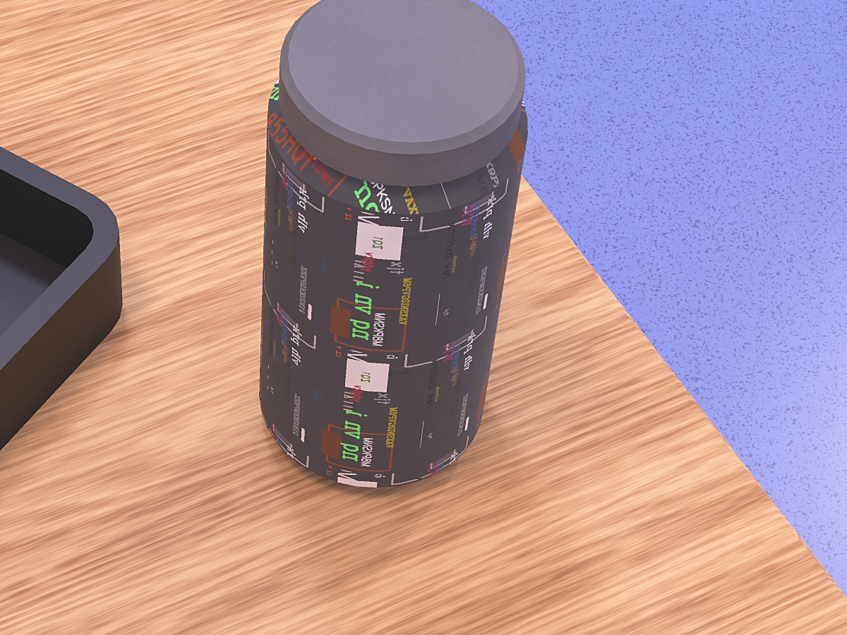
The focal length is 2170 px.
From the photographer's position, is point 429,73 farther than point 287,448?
No

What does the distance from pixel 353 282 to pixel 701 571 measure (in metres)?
0.140

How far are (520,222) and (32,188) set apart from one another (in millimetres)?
154

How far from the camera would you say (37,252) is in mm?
659

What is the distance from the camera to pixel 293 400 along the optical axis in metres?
0.594

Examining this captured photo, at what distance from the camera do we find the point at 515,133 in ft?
1.766

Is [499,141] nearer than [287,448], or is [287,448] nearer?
[499,141]

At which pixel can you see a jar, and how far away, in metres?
(387, 233), 0.527 metres

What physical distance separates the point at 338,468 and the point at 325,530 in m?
0.018

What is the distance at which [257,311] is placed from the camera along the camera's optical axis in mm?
655

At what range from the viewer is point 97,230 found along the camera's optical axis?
0.627 meters

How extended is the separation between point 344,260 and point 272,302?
0.044 meters

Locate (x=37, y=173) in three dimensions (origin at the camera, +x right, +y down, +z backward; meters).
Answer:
(-0.114, -0.043, -0.639)

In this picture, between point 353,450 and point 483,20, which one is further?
point 353,450

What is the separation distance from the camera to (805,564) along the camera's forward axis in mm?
611

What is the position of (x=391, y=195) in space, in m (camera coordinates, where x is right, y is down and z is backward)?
(-0.008, -0.029, -0.521)

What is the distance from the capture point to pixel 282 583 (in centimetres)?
59.4

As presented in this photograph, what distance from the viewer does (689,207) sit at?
5.095ft
